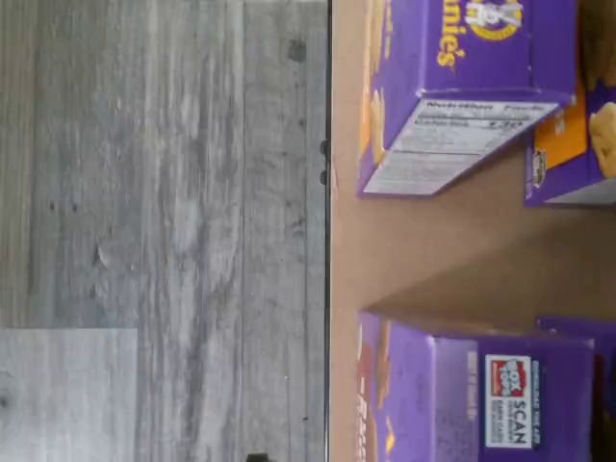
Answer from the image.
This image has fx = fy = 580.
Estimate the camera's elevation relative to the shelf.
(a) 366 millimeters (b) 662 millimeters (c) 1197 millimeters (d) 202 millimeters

a

